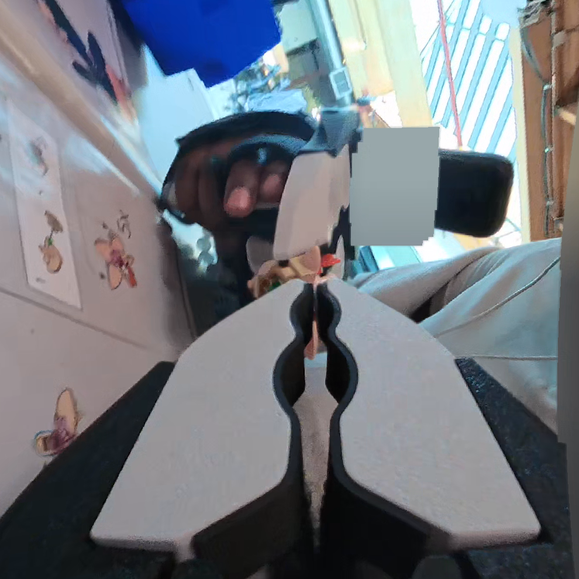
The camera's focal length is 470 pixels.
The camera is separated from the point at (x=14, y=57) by 19.0 centimetres.
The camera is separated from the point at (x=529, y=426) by 7.6 centimetres.
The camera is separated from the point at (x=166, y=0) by 36.4 centimetres.
